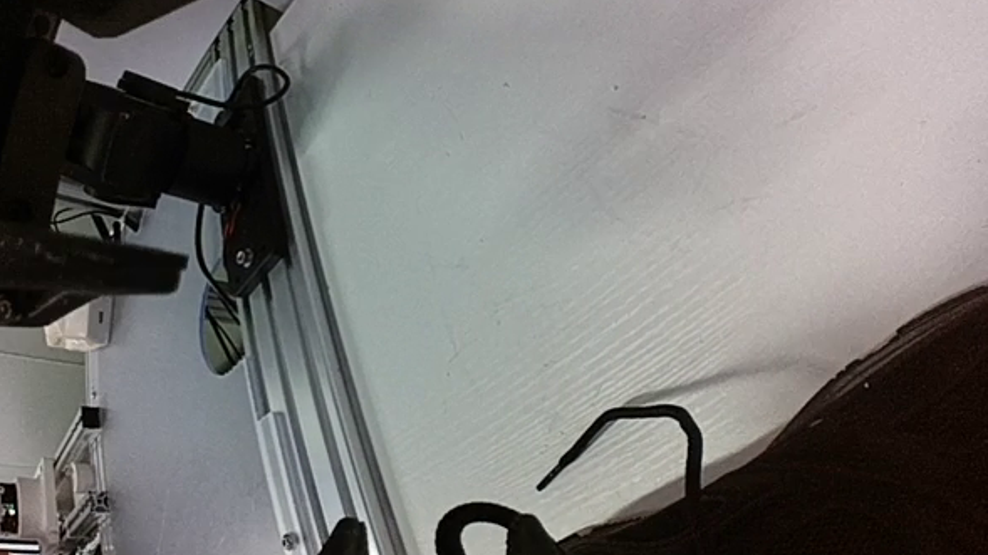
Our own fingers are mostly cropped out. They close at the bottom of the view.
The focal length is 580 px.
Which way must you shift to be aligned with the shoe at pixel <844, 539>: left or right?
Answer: right
